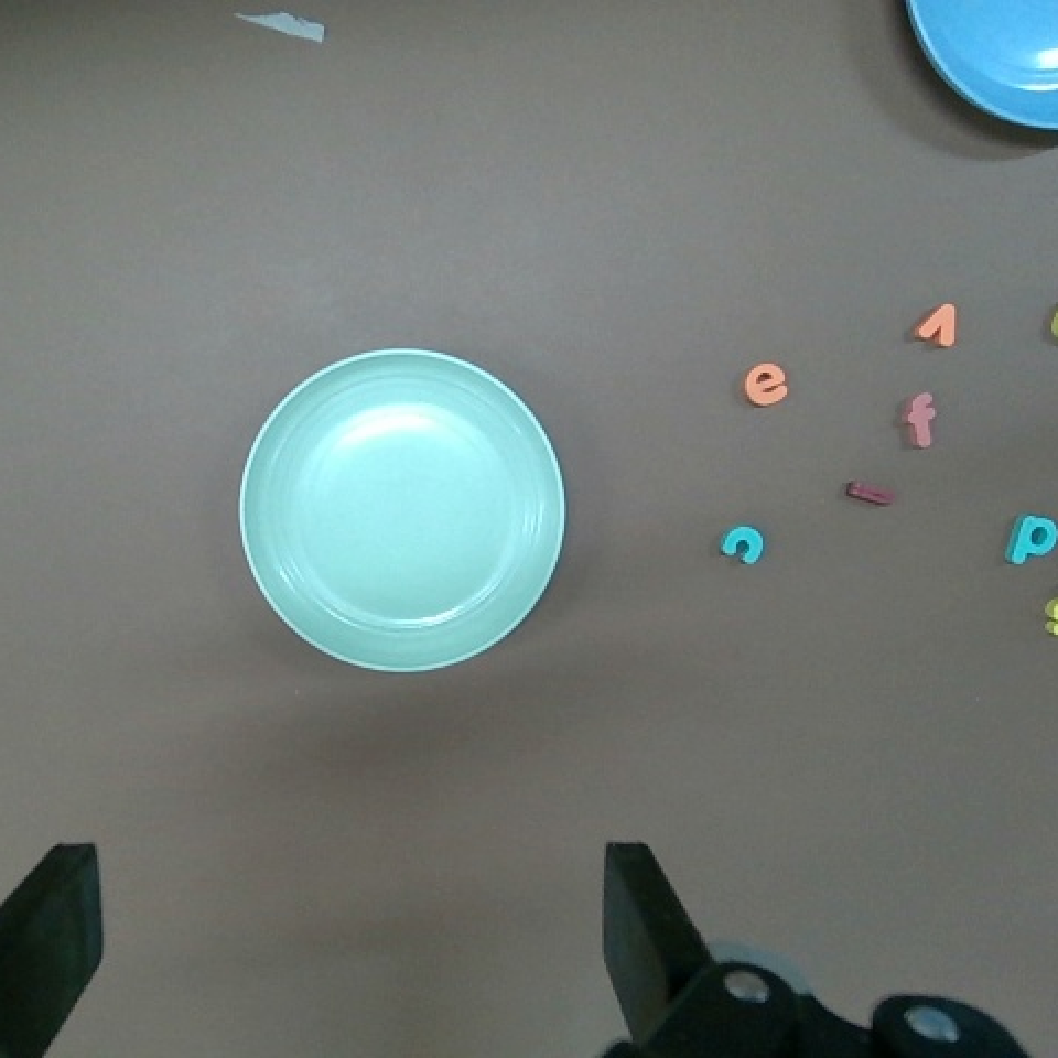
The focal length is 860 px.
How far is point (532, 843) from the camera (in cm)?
57.1
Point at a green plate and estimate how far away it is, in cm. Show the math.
Pixel: (404, 483)
Endpoints: (241, 510), (563, 510)
Span in pixels = 563 - 241 = 322 px
Real span ≈ 19.6 cm
Depth = focal length · real span / span in pixels = 860 · 19.6 / 322 = 52.3 cm
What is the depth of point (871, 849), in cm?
57.1
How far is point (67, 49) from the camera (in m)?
0.508
